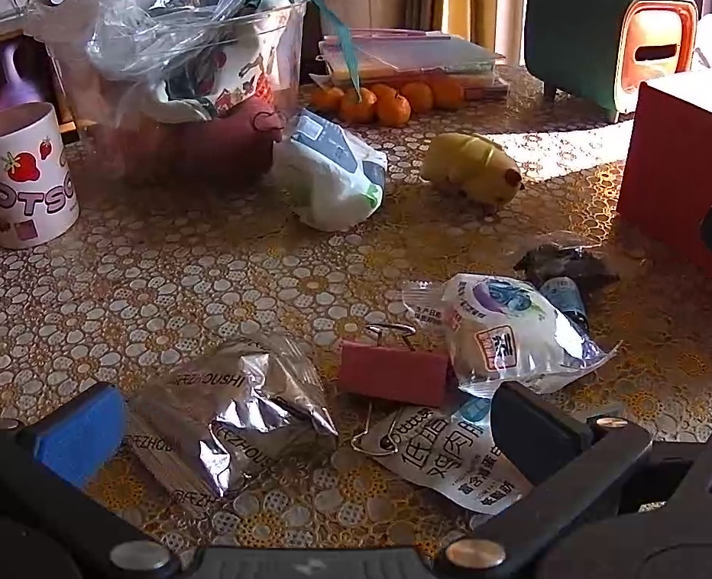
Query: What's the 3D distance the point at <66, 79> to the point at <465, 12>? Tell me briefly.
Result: Straight line: 158.1cm.
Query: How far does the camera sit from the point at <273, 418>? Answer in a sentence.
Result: The point at <273, 418> sits about 23.3cm away.
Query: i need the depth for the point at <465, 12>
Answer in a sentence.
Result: Its depth is about 165.3cm.
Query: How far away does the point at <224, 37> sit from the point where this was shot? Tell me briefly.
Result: Roughly 40.5cm.
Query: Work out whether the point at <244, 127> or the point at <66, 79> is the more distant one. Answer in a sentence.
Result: The point at <244, 127>, it's more distant.
